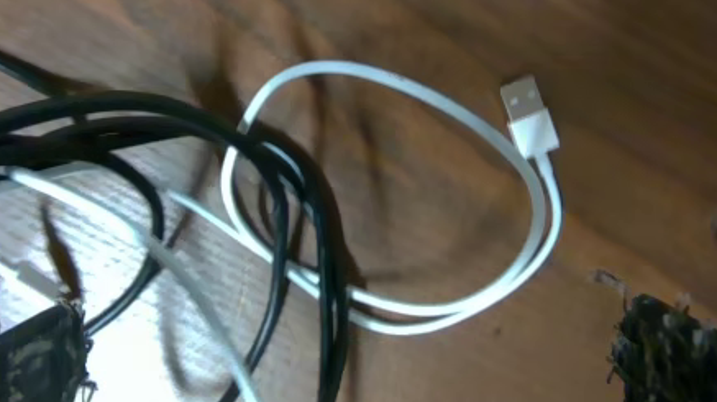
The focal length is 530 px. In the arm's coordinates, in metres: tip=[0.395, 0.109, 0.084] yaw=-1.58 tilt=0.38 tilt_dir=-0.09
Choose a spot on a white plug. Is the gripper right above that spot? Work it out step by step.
White plug: at (530, 125)
Where the gripper would land: (329, 253)
Offset right in the image ≈ 0.069 m
Offset up in the image ≈ 0.046 m
Image right, in the arm's axes = (cos(yaw), sin(yaw)) = (cos(-1.58), sin(-1.58)) = (-0.009, -1.000)
Image up, in the arm's axes = (-sin(yaw), cos(yaw)) = (1.000, -0.009)
Move = offset right · image right + offset up · image up = 0.069 · (-0.009, -1.000) + 0.046 · (1.000, -0.009) = (0.045, -0.069) m
Target = tip + move = (0.395, 0.109) + (0.045, -0.069) = (0.440, 0.040) m
Distance to move = √(0.045² + (-0.069)²) = 0.082 m
Lined up (within 0.02 m)? 0.082 ≥ 0.02, so no
